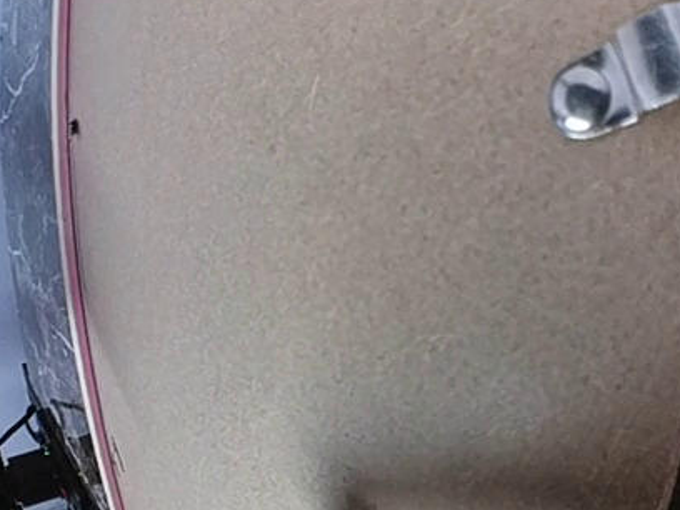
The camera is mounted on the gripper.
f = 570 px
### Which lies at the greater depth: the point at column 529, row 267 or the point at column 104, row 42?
The point at column 104, row 42.

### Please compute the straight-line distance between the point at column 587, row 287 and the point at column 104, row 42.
Roughly 21.9 cm.

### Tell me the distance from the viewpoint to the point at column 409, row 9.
Roughly 8.2 cm.

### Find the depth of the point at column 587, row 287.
Roughly 6.4 cm.

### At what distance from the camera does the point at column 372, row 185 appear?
Roughly 9.4 cm.

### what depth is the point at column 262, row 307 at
Roughly 13.0 cm.

